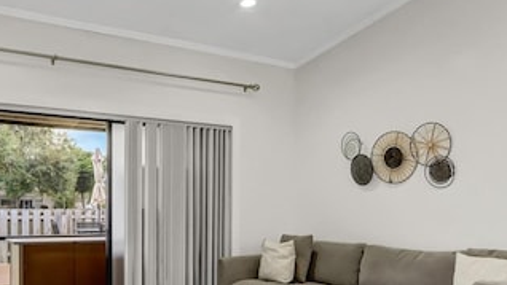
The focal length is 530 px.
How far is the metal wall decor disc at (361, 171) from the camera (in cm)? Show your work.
Endpoints: (361, 153), (361, 186)
True size ≈ 30.3 cm
Size in the image = 186 − 153 = 33 px
Distance = focal length × true size / size in the image = 530 × 30.3 / 33 = 486.6 cm
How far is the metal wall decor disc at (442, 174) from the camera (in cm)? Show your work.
Endpoints: (441, 156), (441, 187)
True size ≈ 24.6 cm
Size in the image = 187 − 156 = 31 px
Distance = focal length × true size / size in the image = 530 × 24.6 / 31 = 420.6 cm
